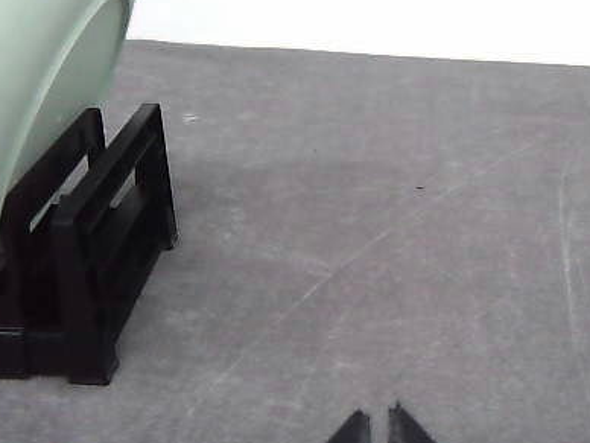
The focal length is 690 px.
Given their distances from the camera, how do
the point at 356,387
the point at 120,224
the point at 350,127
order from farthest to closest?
1. the point at 350,127
2. the point at 120,224
3. the point at 356,387

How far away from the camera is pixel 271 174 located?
0.47 metres

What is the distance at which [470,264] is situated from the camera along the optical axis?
1.229 feet

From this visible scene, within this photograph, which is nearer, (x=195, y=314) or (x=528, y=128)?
(x=195, y=314)

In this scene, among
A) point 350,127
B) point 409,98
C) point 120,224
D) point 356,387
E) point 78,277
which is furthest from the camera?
point 409,98

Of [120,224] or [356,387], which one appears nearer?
[356,387]

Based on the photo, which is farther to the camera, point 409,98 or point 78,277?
point 409,98

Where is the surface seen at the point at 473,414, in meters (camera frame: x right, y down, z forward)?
(0.074, 0.080, 0.275)

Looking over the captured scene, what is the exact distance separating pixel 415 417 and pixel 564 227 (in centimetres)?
19.4

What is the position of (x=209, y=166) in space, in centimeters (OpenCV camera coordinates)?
(-5.7, -3.7, 47.9)

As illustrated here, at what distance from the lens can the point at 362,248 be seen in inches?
15.32

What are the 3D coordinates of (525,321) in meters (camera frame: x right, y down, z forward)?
(0.114, 0.050, 0.330)

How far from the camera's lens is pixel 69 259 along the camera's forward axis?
0.27 metres

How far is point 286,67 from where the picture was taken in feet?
2.18

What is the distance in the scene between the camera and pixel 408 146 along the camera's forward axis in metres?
0.51

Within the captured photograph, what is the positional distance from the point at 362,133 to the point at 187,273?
22.0cm

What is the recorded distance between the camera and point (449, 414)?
0.28 meters

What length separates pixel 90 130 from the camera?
32.6 cm

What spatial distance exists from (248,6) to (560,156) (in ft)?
1.16

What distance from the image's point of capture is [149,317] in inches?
13.21

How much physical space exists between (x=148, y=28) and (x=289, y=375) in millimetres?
516

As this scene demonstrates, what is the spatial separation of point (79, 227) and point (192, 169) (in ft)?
0.70

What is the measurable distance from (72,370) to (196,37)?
0.49 metres
